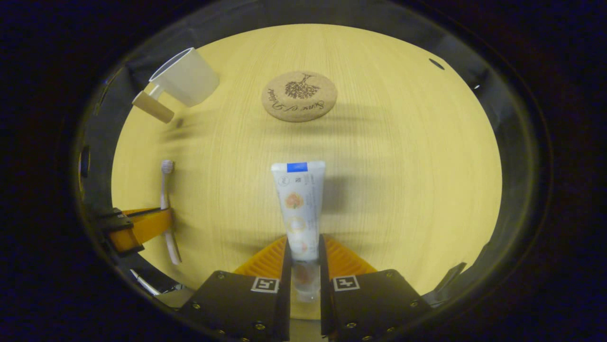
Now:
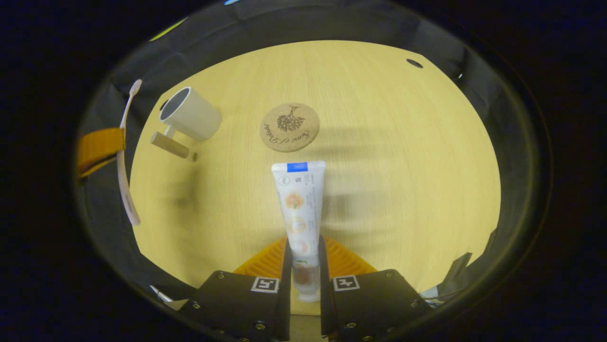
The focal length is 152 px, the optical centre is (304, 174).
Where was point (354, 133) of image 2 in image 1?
[376, 113]
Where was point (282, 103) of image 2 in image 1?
[293, 70]
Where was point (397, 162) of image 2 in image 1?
[419, 154]
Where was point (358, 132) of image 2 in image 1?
[381, 113]
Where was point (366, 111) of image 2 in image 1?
[389, 94]
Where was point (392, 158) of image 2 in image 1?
[414, 149]
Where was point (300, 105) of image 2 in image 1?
[316, 74]
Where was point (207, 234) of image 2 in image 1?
[182, 218]
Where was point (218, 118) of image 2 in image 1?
[215, 82]
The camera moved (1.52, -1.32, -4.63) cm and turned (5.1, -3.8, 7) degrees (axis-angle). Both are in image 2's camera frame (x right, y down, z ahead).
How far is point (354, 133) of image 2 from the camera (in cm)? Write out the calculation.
Match in image 1: (376, 113)
Lens distortion: too large to triangulate
Depth by eye ≈ 20.4 cm
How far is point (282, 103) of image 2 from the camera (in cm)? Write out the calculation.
Match in image 1: (293, 70)
Lens distortion: too large to triangulate
Depth by eye ≈ 23.5 cm
